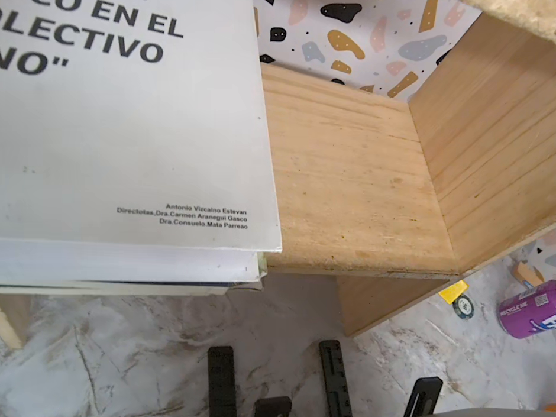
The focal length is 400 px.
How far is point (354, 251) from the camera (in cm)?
32.8
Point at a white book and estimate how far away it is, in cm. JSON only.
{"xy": [101, 164], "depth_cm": 19.1}
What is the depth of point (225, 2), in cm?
27.5
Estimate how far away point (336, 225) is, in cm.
33.3
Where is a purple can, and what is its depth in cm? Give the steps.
Pixel: (546, 306)
Endpoints: (533, 289), (548, 329)
Size in pixels = √((548 − 533)² + (329 − 289)²) = 43 px
Actual size ≈ 6.1 cm
Depth = focal length × actual size / size in pixels = 400 × 6.1 / 43 = 56.7 cm
